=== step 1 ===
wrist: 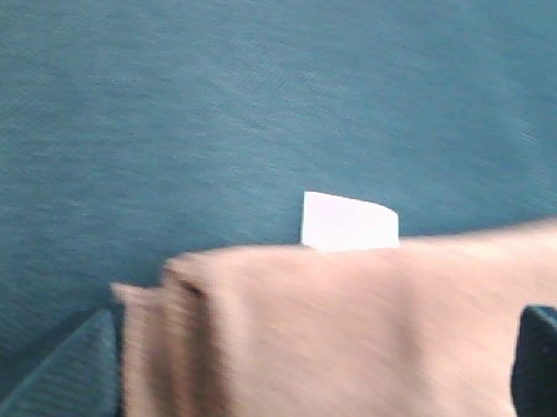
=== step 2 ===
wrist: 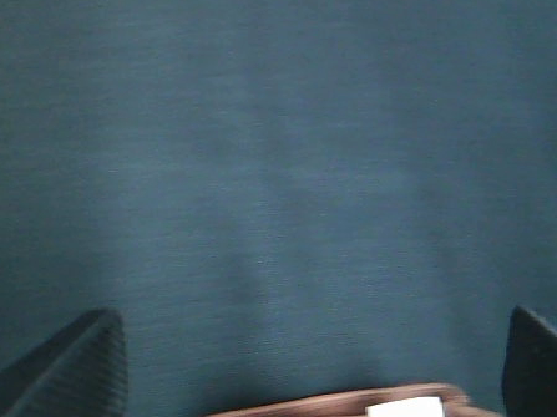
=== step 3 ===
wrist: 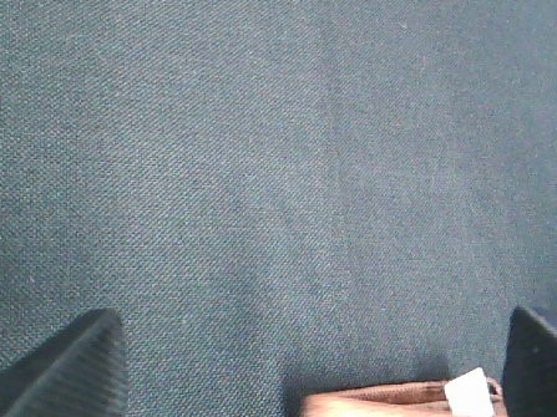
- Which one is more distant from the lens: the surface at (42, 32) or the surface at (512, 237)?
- The surface at (512, 237).
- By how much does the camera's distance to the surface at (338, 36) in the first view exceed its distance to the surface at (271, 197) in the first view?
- 3.8 cm.
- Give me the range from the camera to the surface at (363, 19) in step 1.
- 24.5 cm.
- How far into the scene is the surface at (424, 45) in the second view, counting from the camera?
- 41.9 cm.
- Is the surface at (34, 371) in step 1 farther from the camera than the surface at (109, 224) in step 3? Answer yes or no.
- No.
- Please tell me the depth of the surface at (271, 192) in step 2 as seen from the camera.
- 32.7 cm.
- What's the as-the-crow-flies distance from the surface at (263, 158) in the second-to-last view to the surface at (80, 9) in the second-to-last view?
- 11.5 cm.
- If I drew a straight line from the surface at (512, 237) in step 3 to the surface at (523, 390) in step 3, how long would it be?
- 30.3 cm.
